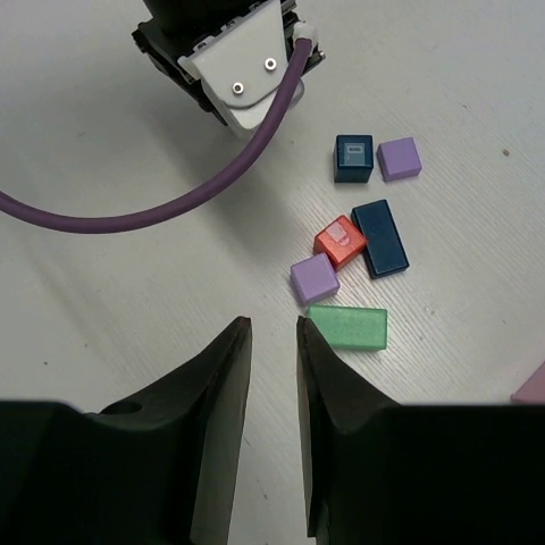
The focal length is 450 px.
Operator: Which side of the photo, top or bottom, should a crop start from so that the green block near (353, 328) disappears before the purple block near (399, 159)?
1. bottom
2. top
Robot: 1
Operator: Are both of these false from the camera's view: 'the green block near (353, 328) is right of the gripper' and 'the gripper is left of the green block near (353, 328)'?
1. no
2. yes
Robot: 1
